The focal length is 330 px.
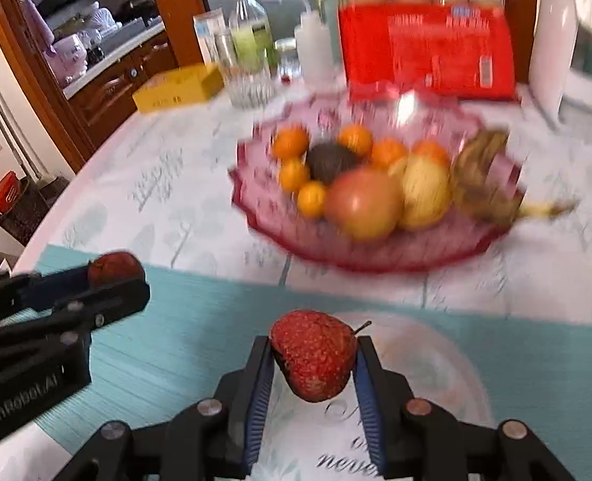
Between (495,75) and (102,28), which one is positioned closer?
(495,75)

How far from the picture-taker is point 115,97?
1283mm

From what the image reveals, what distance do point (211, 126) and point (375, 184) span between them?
35.6 centimetres

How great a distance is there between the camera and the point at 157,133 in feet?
1.746

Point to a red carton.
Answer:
[428, 54]

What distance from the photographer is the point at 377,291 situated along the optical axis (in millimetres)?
273

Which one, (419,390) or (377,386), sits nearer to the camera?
(377,386)

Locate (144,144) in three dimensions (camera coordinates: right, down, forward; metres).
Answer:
(-0.270, -0.173, 0.517)

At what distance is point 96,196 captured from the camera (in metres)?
0.451

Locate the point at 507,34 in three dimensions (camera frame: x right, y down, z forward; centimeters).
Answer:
(32.2, -33.1, 35.2)

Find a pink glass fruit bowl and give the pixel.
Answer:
(365, 256)

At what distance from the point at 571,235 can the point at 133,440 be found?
40.4cm

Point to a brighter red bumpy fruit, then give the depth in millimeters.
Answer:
(314,355), 100 millimeters

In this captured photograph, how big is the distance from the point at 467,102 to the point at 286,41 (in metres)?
0.350

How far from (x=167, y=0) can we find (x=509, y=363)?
0.881 m

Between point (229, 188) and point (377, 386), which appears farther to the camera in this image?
point (229, 188)

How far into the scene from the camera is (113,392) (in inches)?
9.83

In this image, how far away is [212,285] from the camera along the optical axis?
30.6cm

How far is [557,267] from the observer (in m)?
0.248

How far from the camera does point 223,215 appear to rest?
1.192ft
